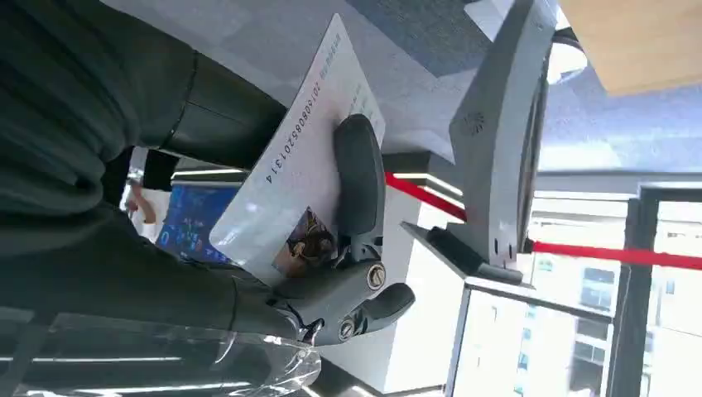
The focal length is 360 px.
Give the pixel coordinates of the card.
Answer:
[307,178]

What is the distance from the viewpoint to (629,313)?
2.650 meters

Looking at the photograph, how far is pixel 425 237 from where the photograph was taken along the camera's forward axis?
3.721 feet

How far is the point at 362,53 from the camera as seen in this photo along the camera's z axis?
188.5cm
